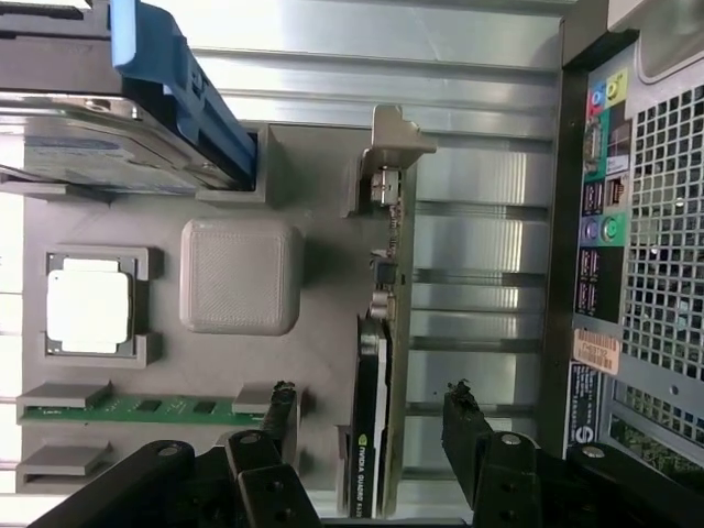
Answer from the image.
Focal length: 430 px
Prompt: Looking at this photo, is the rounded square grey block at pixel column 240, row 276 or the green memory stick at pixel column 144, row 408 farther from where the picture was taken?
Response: The green memory stick is farther.

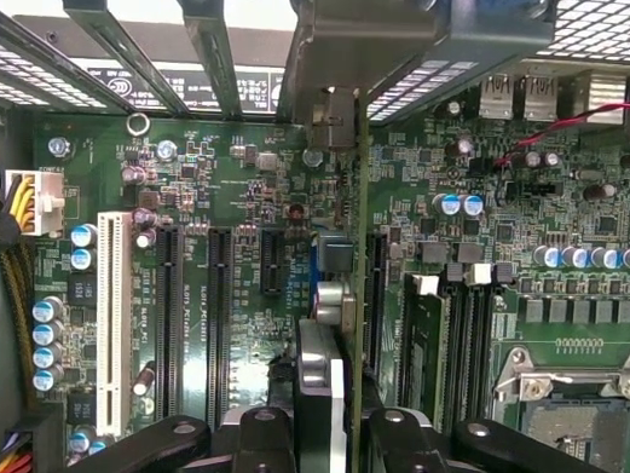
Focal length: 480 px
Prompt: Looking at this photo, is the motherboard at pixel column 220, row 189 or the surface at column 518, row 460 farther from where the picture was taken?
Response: The motherboard at pixel column 220, row 189 is farther.

